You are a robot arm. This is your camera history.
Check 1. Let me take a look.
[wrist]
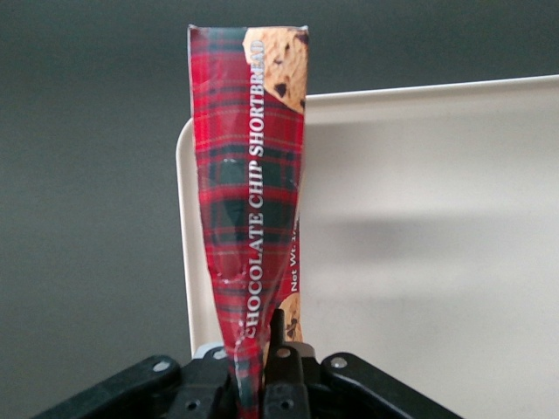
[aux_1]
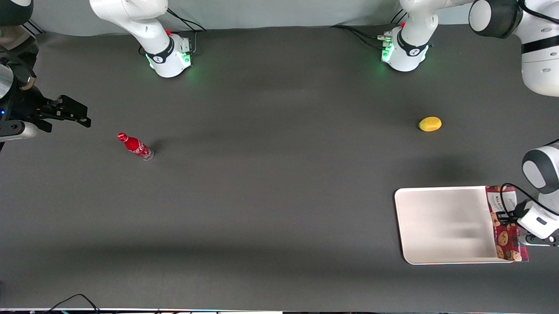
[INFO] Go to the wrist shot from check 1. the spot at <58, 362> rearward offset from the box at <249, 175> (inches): 6.7
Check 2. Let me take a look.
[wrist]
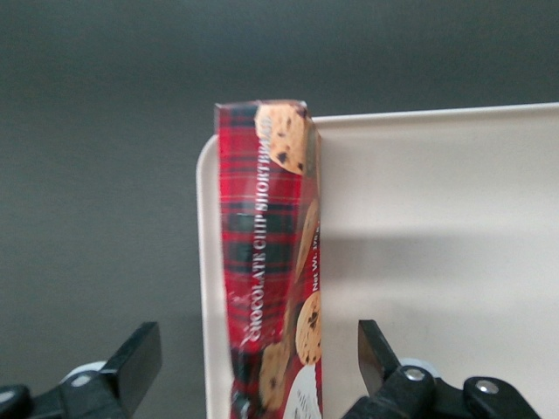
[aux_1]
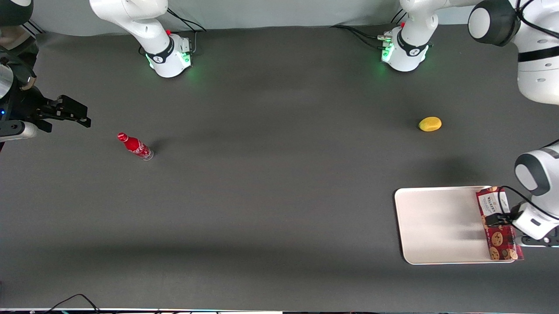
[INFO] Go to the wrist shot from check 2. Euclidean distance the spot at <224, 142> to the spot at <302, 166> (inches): 1.3
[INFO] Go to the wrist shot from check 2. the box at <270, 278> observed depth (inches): 5.3
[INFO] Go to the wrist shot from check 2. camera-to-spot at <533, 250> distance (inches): 8.3
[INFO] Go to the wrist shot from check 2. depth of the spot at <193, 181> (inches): 9.2
